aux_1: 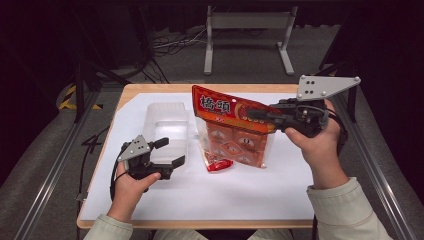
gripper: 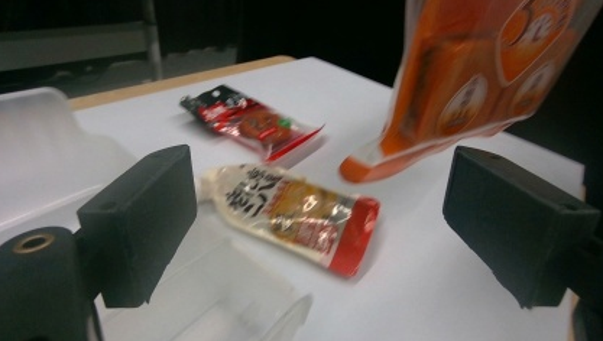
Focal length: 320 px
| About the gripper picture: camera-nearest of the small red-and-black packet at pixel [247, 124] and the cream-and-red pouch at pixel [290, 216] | cream-and-red pouch |
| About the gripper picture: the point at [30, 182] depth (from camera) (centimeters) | 23.3 |
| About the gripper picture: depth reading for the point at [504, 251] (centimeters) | 7.6 |
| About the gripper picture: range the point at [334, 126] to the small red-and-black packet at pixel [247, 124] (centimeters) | 13.2 |
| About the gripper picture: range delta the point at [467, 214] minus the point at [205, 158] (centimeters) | -24.9 |
